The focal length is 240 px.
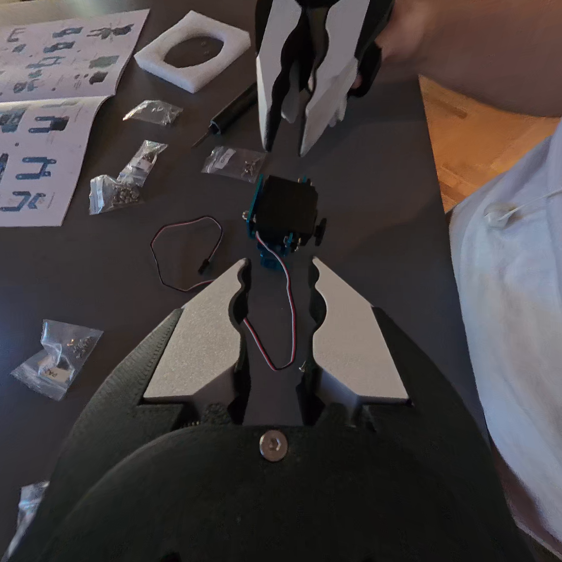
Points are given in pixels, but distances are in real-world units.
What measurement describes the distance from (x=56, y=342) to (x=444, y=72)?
424 mm

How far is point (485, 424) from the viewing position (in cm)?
15.9

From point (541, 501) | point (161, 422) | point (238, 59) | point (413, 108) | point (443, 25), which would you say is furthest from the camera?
point (238, 59)

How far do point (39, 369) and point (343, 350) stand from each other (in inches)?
9.65

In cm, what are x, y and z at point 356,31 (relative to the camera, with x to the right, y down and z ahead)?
(4.8, -15.9, 15.0)

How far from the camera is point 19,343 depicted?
212mm

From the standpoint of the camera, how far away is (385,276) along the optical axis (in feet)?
0.660

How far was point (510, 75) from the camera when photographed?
0.709ft

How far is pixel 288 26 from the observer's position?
163 millimetres

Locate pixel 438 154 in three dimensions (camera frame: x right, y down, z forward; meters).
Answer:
(0.979, -0.784, 1.464)

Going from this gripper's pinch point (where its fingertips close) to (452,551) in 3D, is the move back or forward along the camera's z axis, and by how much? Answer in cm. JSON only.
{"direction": "back", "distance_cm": 11.5}

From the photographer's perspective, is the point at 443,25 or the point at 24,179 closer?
the point at 443,25

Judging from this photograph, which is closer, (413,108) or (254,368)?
(254,368)

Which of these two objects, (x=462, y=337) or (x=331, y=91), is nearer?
(x=331, y=91)

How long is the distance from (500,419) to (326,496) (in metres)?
0.165

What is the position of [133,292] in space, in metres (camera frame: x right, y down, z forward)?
(-0.137, 0.011, 0.219)

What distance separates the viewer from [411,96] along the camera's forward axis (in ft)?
0.879

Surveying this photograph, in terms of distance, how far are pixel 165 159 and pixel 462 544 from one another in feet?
1.113

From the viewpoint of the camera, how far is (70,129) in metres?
0.291

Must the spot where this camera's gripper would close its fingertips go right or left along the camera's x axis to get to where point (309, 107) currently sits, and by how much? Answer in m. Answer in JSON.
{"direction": "right", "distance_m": 0.020}

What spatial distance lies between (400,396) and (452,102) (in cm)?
227.6

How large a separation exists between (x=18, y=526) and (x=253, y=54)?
52.4 cm

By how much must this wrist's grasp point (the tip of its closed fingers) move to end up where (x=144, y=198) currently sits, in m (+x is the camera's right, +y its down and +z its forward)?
(-0.147, -0.075, 0.103)

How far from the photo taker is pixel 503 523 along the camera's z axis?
0.043 m

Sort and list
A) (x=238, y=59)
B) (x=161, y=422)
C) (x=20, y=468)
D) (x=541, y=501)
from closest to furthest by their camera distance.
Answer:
(x=161, y=422) → (x=541, y=501) → (x=20, y=468) → (x=238, y=59)

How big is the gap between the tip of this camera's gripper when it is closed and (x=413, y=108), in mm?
256

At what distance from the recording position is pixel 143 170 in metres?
0.264
